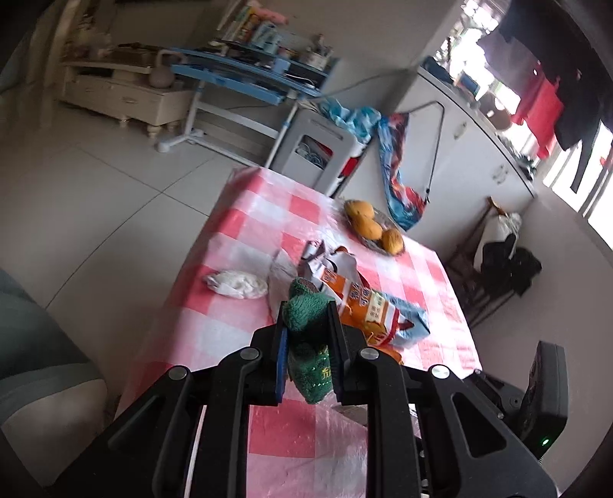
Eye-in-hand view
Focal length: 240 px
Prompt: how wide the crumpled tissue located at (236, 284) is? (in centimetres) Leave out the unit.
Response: 2.6

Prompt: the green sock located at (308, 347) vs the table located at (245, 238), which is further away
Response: table

